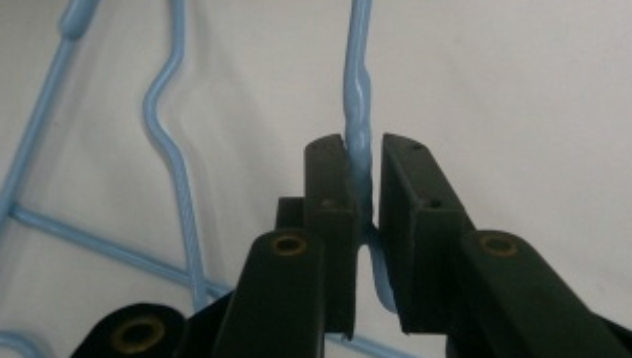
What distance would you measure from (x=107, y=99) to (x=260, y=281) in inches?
5.09

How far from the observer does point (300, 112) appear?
6.73 inches

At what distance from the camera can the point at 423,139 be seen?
6.88 inches

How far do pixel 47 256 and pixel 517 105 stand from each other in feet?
0.60

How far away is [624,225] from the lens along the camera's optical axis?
6.99 inches

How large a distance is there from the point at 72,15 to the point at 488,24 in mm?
165

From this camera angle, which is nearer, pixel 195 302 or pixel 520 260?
pixel 520 260

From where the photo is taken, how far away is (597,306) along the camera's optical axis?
169mm

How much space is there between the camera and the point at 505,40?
18.8 centimetres

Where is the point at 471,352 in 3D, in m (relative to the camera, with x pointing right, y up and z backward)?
(0.022, -0.025, -0.066)

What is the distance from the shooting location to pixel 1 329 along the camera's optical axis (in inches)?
5.68

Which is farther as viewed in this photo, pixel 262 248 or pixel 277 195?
pixel 277 195

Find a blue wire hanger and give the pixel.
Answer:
(358,61)

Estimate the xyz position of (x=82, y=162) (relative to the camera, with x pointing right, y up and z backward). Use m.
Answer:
(-0.081, 0.006, -0.158)

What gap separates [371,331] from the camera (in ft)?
0.52

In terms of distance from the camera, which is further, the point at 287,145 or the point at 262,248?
the point at 287,145

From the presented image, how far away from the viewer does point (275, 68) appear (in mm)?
173

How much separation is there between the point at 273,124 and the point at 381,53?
53 mm
